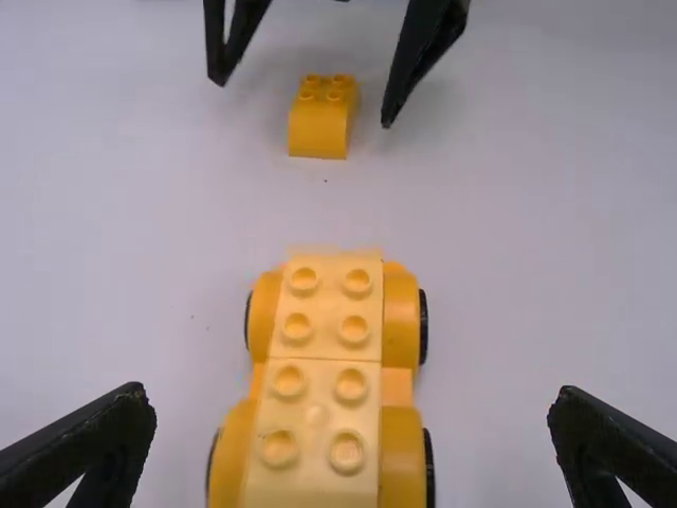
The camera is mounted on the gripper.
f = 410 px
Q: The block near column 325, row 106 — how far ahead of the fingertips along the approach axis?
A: 0.159 metres
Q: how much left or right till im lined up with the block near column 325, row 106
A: left 0.012 metres
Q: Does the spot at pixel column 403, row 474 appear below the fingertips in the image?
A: yes
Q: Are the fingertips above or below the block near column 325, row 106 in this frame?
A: below
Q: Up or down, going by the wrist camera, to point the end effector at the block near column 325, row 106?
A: up
